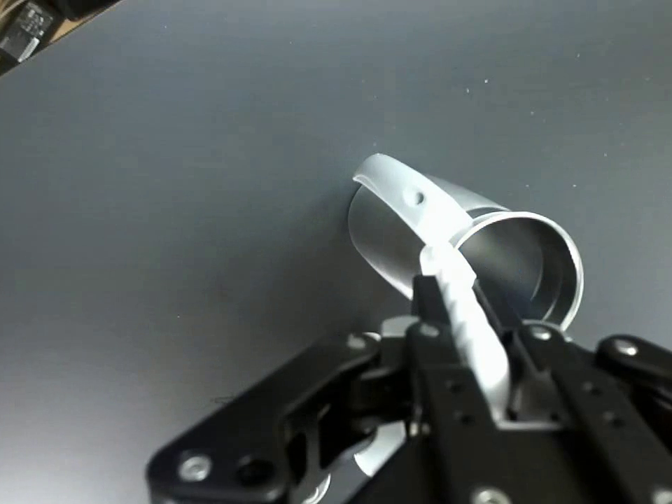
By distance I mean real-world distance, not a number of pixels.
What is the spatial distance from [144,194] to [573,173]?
42.5 cm

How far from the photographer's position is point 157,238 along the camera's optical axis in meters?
0.464

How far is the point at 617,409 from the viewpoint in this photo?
9.0 centimetres

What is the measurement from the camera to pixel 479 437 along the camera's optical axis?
0.082 meters

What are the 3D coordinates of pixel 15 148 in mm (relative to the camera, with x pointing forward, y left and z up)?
(423, 254, 82)

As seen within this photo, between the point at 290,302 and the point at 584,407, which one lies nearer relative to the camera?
the point at 584,407

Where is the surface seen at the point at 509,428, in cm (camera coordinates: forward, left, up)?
(9.5, -3.3, -3.3)

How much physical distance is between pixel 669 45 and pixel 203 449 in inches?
24.25

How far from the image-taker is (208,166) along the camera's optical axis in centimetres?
45.6

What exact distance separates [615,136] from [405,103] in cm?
24.0

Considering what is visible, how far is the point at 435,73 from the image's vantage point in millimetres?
473

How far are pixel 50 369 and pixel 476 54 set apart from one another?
1.590ft

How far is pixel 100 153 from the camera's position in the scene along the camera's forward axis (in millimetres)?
436

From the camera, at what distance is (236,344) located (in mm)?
507

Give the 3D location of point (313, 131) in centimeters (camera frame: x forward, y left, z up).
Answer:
(46.5, 2.0, 10.9)

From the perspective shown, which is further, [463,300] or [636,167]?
[636,167]

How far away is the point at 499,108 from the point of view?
49.5 cm

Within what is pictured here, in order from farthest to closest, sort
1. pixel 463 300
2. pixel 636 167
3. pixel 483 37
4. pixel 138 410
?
pixel 636 167, pixel 138 410, pixel 483 37, pixel 463 300

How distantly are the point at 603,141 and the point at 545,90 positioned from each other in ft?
0.301

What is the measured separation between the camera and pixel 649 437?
8.1cm

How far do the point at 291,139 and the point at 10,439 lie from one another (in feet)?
1.234

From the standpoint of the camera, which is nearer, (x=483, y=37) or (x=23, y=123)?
(x=23, y=123)

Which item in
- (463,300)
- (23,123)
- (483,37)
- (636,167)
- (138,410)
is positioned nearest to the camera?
(463,300)
